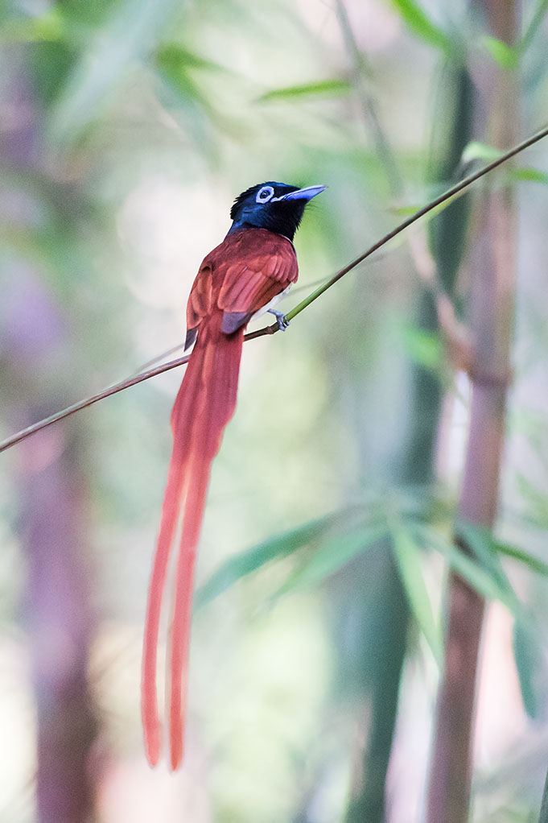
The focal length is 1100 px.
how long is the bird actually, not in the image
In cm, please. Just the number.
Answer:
32.5
